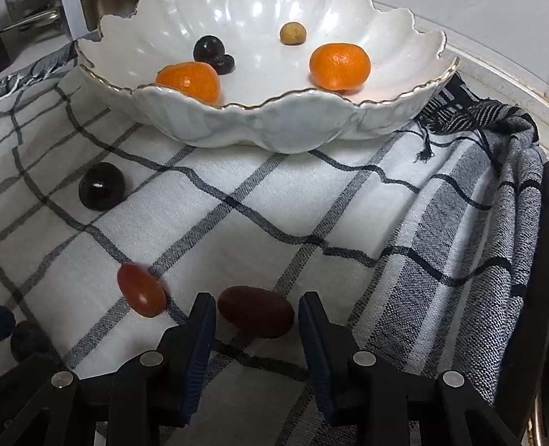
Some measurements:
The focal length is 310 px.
Operator: Find which of the spot at pixel (x=214, y=14) and the spot at pixel (x=115, y=139) lies farther from the camera.
Options: the spot at pixel (x=115, y=139) | the spot at pixel (x=214, y=14)
Robot: the spot at pixel (x=214, y=14)
Operator: hey which is further back, the spot at pixel (x=248, y=362) or the spot at pixel (x=78, y=221)
Options: the spot at pixel (x=248, y=362) | the spot at pixel (x=78, y=221)
Robot: the spot at pixel (x=78, y=221)
Operator: If I'm looking through this camera, how far away is the brown date at pixel (x=257, y=311)?
Options: 4.6 in | 2.3 in
Robot: 4.6 in
Operator: Find the depth of the spot at pixel (x=182, y=52).
Options: 5.1 in | 2.6 in | 19.4 in | 10.0 in
Robot: 10.0 in
